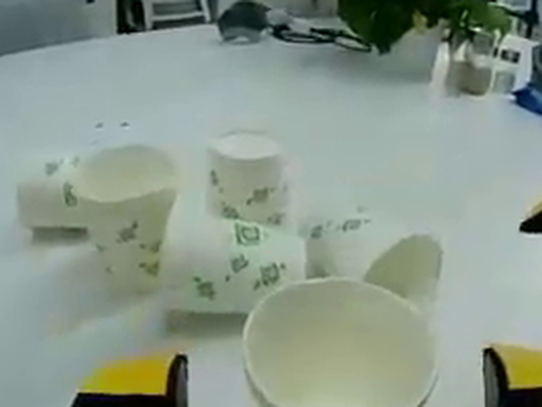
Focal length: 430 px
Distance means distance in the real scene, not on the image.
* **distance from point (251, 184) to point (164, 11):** 293.9 centimeters
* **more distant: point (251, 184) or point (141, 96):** point (141, 96)
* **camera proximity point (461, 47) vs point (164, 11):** point (461, 47)
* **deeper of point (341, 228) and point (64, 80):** point (64, 80)
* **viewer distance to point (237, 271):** 24.4 centimeters
